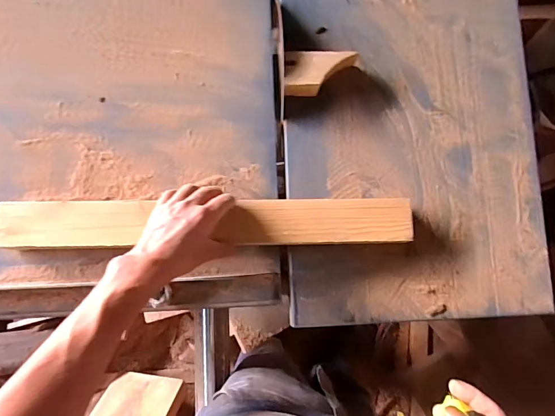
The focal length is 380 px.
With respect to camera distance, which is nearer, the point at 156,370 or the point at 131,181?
the point at 131,181

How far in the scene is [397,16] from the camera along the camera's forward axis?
0.616 metres

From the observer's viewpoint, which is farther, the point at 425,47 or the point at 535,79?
the point at 535,79

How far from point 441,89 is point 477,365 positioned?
2.591 ft

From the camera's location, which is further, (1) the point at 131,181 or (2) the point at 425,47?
(2) the point at 425,47

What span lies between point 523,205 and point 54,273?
701 mm

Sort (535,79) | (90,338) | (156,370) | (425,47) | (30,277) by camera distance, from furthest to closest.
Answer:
1. (156,370)
2. (535,79)
3. (425,47)
4. (30,277)
5. (90,338)

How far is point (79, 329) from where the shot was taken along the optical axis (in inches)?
13.95

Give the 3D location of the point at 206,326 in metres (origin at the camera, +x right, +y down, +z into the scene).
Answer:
(-0.109, 0.183, 0.582)

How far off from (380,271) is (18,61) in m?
0.626

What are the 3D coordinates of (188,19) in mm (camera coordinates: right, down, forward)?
(-139, -297, 594)

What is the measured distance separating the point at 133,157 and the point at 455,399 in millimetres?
515

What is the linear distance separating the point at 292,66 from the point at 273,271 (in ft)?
0.993

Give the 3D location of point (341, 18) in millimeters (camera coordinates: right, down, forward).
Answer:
(105, -308, 612)

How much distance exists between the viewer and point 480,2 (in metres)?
0.628

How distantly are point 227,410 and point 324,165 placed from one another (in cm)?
35.8

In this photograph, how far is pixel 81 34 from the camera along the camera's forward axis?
0.579m

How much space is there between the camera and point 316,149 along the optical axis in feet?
1.910

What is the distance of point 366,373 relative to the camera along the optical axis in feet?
4.007

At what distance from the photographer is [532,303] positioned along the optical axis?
564mm

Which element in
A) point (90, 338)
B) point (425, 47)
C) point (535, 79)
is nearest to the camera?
point (90, 338)

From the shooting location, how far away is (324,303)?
54.7 centimetres

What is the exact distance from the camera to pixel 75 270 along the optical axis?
20.77 inches
